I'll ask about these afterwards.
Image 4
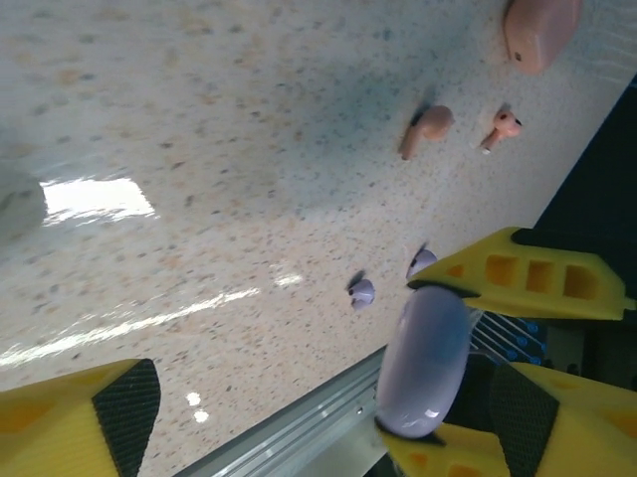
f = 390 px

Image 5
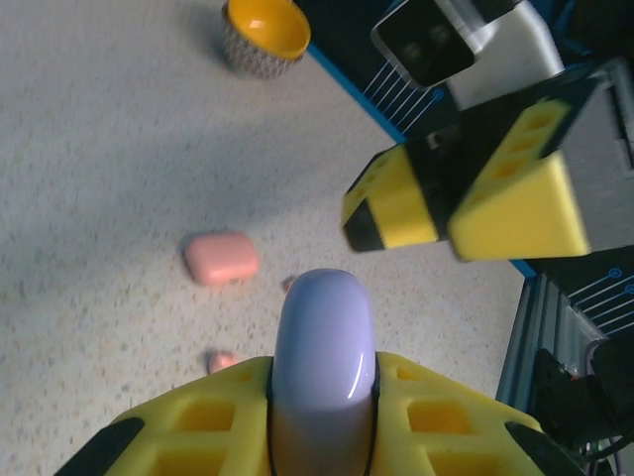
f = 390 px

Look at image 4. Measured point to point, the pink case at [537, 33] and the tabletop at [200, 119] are 18.2 centimeters apart.
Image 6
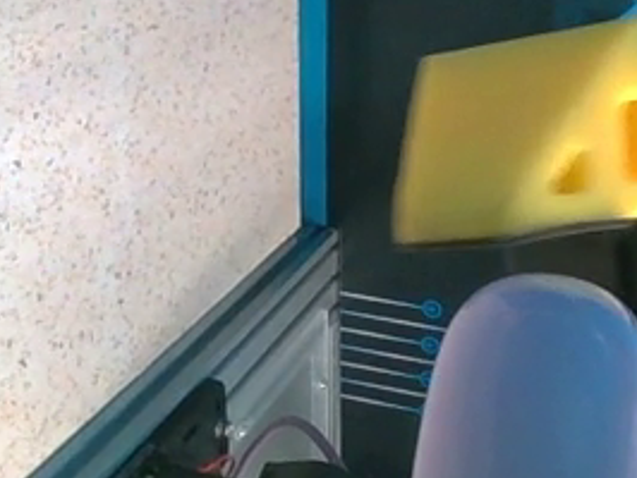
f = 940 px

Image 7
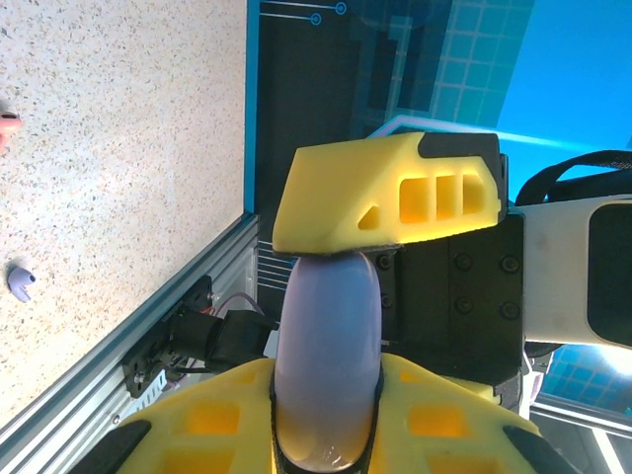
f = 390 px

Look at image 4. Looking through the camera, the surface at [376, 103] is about 16.7 centimeters away.
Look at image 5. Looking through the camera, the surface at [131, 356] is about 25.2 centimeters away.
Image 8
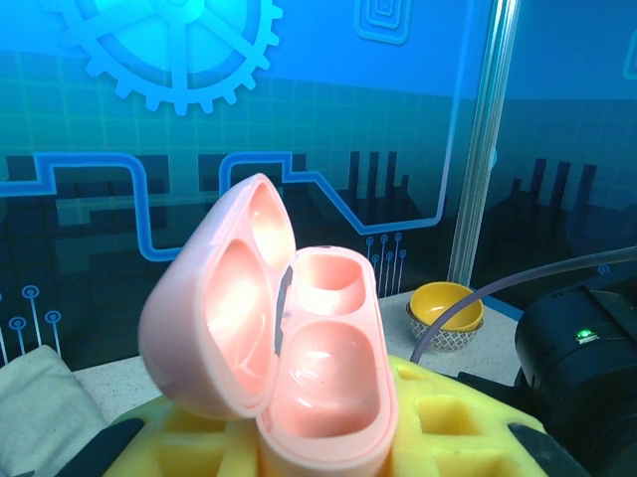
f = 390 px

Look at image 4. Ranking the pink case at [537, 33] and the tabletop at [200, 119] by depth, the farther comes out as the pink case.
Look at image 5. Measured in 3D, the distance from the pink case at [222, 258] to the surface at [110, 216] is 9.3 centimeters.
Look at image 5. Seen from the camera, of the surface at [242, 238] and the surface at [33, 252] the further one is the surface at [242, 238].
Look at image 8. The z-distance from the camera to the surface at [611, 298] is 16.2 centimeters.
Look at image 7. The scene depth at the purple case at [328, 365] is 6.6 centimeters.
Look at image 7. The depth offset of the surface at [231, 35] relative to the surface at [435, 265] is 39.4 centimeters.
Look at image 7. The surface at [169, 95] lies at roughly 43.2 centimeters from the camera.
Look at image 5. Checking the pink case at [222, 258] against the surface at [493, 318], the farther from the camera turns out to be the surface at [493, 318].
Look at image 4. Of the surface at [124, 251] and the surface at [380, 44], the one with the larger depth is the surface at [380, 44].
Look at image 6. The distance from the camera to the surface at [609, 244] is 16.8 centimeters.
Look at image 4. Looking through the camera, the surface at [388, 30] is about 14.7 centimeters away.
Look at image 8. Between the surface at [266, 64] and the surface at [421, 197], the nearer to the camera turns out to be the surface at [266, 64].
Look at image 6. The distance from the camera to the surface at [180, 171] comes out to 56.0 centimeters.
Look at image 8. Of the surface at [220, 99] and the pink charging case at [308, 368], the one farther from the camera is the surface at [220, 99].
